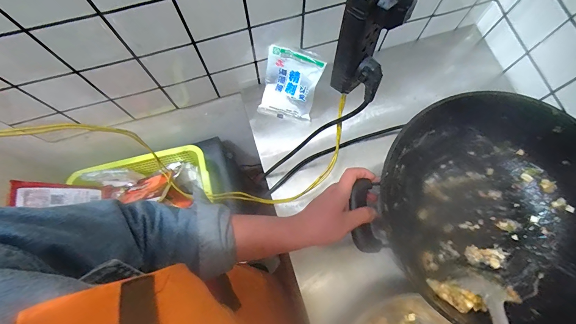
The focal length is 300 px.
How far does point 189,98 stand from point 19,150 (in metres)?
0.390

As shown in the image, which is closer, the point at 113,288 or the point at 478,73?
the point at 113,288

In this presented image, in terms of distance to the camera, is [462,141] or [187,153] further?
[187,153]

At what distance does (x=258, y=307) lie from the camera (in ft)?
1.548

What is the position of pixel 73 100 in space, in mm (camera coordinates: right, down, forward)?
(-406, -116, 558)

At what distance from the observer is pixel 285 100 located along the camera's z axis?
0.652 meters

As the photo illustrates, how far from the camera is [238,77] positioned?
2.149ft

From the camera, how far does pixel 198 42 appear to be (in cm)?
51.7

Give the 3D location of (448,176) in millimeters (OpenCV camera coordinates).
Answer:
(291, 27, 536)

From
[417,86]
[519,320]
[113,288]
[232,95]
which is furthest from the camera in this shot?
[417,86]

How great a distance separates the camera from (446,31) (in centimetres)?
72.3

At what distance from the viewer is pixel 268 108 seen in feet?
2.166

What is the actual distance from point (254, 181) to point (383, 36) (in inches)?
30.53

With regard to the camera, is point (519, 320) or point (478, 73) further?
point (478, 73)

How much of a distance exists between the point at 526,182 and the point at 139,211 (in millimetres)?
616

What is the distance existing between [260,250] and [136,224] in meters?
0.149

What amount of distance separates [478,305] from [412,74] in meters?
0.597

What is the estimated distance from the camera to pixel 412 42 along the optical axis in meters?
0.729

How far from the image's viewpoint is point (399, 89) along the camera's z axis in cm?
84.3

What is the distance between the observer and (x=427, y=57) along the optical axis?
78.3 cm

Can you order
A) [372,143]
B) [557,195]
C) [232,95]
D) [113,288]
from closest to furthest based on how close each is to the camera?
[113,288]
[557,195]
[372,143]
[232,95]

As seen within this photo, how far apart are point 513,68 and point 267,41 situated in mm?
557

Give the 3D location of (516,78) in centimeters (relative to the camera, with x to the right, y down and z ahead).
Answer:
(51.6, -18.8, 66.8)
